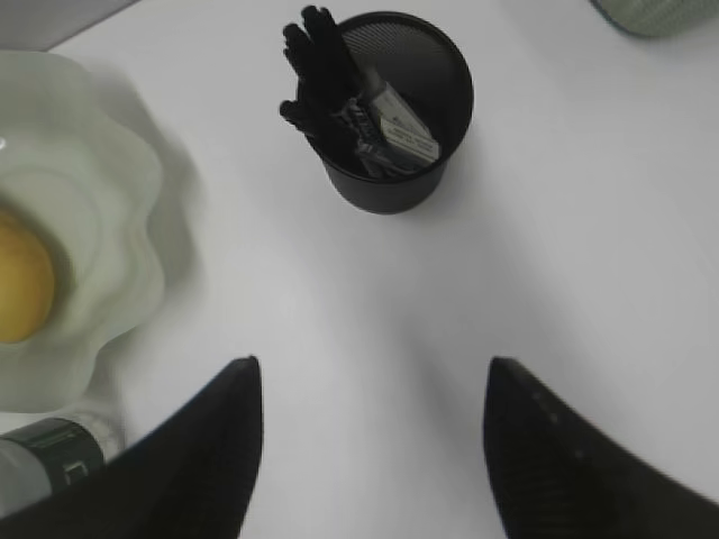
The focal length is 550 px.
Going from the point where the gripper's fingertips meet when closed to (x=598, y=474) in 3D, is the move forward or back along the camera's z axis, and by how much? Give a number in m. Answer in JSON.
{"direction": "back", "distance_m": 0.045}

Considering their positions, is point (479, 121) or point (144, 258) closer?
point (144, 258)

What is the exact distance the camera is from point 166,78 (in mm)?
357

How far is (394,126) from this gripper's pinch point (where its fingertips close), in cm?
17.9

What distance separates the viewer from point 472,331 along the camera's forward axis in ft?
1.117

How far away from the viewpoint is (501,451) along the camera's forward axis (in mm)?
107

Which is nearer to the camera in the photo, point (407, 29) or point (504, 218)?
point (407, 29)

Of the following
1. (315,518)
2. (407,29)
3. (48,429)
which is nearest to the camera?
(407,29)

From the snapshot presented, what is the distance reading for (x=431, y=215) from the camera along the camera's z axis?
34.7cm

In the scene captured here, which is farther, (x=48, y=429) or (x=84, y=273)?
(x=84, y=273)

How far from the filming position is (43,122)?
342 mm

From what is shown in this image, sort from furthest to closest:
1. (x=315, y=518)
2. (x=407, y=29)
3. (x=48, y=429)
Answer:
(x=315, y=518)
(x=48, y=429)
(x=407, y=29)

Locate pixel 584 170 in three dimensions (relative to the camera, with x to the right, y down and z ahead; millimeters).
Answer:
(140, -50, 346)

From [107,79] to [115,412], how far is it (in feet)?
0.691

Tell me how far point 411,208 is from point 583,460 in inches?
10.55

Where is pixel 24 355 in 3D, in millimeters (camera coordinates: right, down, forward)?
(-203, 64, 338)

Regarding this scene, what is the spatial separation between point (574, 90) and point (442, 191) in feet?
0.344

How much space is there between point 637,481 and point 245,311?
292 millimetres

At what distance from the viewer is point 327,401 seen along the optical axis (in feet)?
1.114

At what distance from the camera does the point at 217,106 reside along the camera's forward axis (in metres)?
0.355

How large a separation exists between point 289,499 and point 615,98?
12.54 inches

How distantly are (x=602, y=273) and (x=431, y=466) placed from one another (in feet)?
0.516

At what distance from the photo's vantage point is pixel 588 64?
1.152ft

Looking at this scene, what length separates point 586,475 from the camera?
0.246ft

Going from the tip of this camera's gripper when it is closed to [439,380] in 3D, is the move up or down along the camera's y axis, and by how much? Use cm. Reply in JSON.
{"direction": "down", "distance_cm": 4.4}

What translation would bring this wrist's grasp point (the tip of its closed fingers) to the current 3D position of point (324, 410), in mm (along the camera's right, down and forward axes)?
(-25, 63, 219)

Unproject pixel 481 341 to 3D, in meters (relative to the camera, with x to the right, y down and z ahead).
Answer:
(0.074, 0.056, 0.340)
